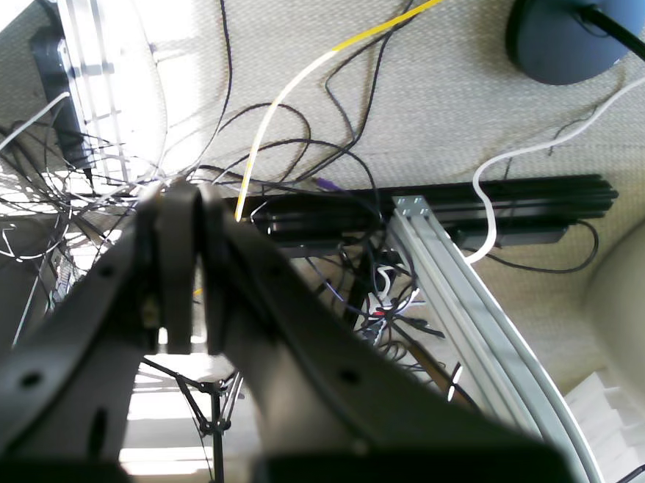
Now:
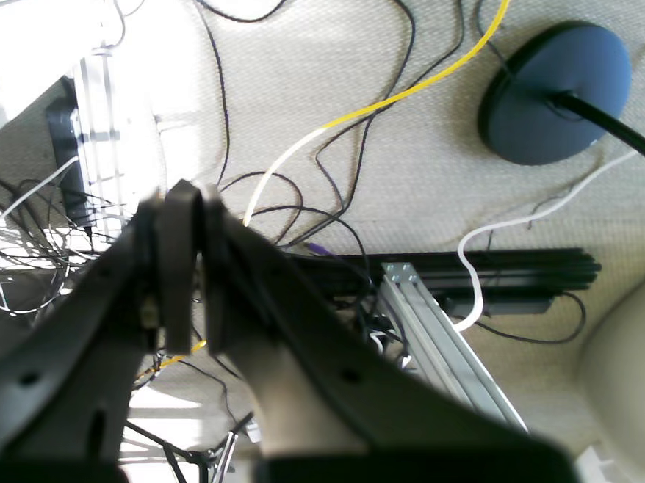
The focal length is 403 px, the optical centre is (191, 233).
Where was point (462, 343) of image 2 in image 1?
[473, 275]
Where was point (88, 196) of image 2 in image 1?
[85, 136]
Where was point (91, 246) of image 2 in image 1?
[92, 188]
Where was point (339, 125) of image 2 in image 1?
[351, 47]
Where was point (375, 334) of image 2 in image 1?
[382, 268]
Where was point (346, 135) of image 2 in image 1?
[359, 58]
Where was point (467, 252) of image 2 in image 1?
[482, 182]
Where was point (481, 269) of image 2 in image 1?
[496, 200]
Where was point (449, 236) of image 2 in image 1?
[465, 166]
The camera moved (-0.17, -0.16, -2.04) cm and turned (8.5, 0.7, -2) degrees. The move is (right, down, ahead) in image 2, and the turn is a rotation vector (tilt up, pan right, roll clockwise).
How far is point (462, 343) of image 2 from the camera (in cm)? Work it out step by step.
Match in image 1: (473, 275)
Lens distortion: small
With the camera's turn undone = (473, 275) rotated by (-8.5, -0.7, 2) degrees = (471, 346)
Parallax in x = 471 - 462 = 9 px, too small to triangulate
Depth: about 61.1 cm
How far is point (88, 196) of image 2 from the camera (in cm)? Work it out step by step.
Match in image 1: (85, 136)
Lens distortion: small
With the camera's turn undone = (85, 136) rotated by (-8.5, -0.7, 2) degrees = (85, 194)
Parallax in x = 85 - 88 = -3 px, too small to triangulate
Depth: about 65.6 cm
